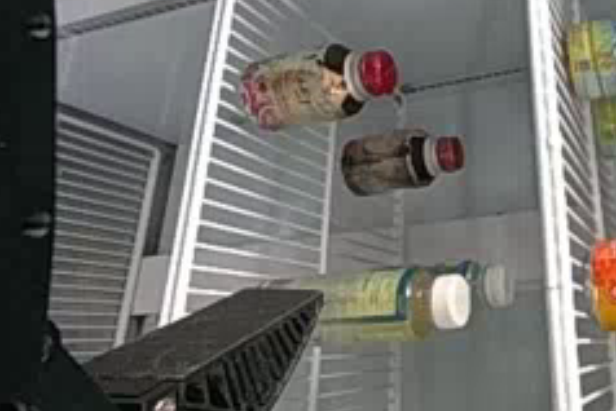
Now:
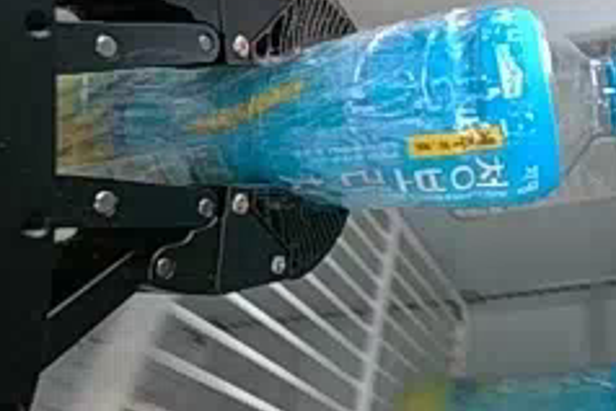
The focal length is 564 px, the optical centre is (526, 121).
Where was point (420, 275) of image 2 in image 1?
hidden
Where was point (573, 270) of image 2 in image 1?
out of view
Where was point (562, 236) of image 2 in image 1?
out of view
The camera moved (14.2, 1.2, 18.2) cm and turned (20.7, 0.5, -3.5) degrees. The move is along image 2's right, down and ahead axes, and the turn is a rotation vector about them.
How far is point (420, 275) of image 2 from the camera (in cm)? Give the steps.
In image 1: hidden, so can't triangulate
Estimated depth ≈ 44.3 cm
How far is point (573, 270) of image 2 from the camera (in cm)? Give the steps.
In image 1: out of view, so can't triangulate
Estimated depth ≈ 49.6 cm
